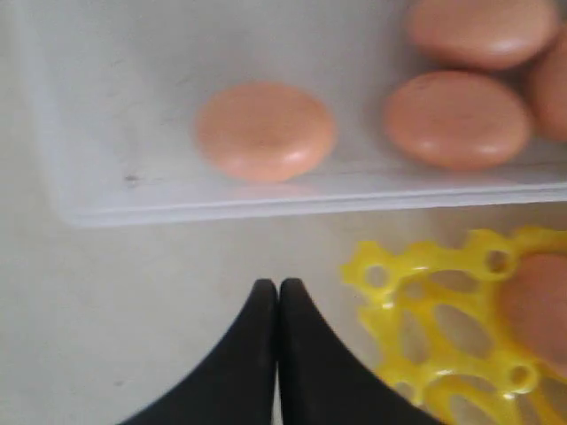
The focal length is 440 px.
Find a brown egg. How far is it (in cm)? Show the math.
Location: (262, 132)
Edge pixels: (197, 132), (335, 132)
Size in pixels = 335 - 197 = 138 px
Physical size ≈ 5.6 cm
Distance from the camera = focal length · physical size / size in pixels = 440 · 5.6 / 138 = 17.9 cm
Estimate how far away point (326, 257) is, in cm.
21.8
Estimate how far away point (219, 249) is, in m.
0.21
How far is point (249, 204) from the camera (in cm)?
21.1
